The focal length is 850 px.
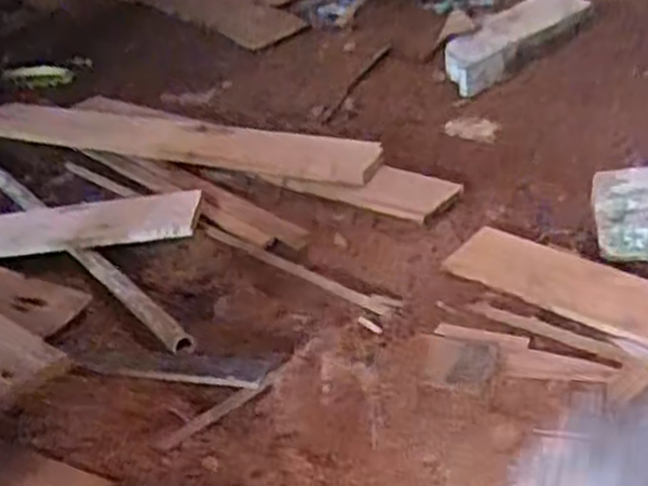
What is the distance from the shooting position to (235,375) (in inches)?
37.04

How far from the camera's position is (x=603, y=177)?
3.462ft

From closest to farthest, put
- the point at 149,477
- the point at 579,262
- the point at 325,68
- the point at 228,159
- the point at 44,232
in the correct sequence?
1. the point at 149,477
2. the point at 579,262
3. the point at 44,232
4. the point at 228,159
5. the point at 325,68

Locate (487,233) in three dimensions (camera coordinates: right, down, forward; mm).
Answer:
(211, -12, 1101)

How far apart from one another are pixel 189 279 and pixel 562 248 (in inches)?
19.29

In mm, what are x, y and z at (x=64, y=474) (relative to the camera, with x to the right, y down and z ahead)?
(-261, 232, 860)

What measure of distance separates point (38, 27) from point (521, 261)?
1197 mm

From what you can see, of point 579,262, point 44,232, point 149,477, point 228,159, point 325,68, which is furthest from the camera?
point 325,68

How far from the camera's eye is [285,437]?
0.879m

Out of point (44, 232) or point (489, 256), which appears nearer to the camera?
point (489, 256)

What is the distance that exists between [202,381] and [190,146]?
549mm

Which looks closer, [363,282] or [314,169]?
[363,282]

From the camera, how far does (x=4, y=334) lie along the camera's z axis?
92.7 centimetres

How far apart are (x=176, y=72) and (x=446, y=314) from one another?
44.39 inches

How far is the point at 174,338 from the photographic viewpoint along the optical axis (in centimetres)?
97.0

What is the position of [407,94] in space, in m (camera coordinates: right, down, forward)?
(0.158, -0.281, 1.612)

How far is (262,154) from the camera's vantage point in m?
1.314

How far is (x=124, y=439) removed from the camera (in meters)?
0.899

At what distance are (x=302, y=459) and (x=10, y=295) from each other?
49.1 cm

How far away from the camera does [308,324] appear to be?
40.56 inches

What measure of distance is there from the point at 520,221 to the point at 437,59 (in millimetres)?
492

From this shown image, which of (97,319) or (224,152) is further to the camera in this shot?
(224,152)

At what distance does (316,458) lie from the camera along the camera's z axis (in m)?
0.852
